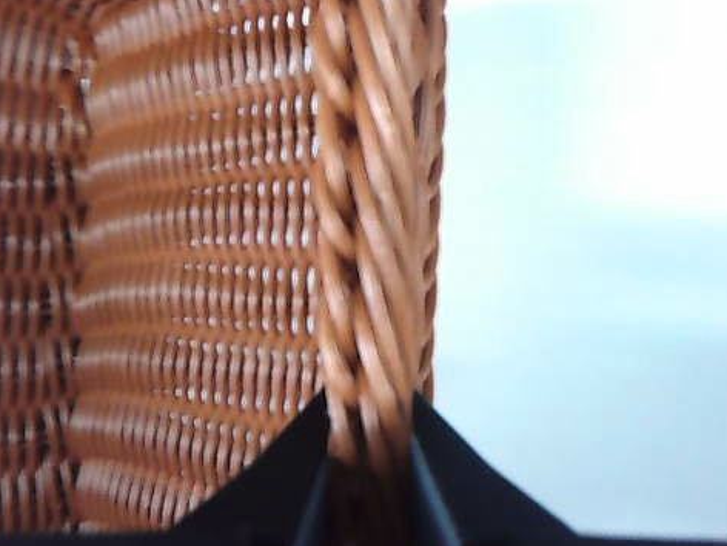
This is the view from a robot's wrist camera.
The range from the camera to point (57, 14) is 25.1 cm.
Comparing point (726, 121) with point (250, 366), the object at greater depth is point (726, 121).
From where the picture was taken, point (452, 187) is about 34.0 cm away.
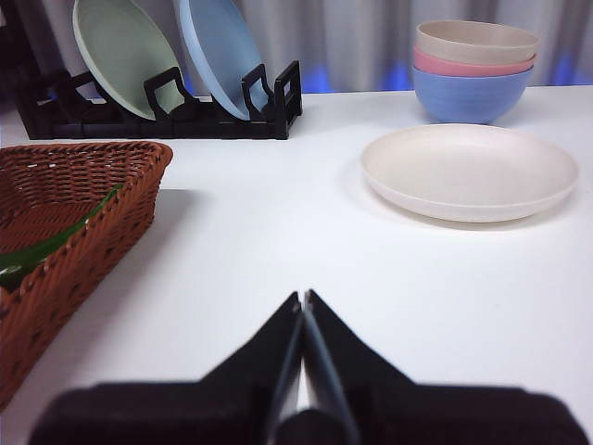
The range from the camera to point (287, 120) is 61.0 cm.
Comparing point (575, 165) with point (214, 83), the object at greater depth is point (214, 83).
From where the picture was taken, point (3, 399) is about 23.6 cm away.
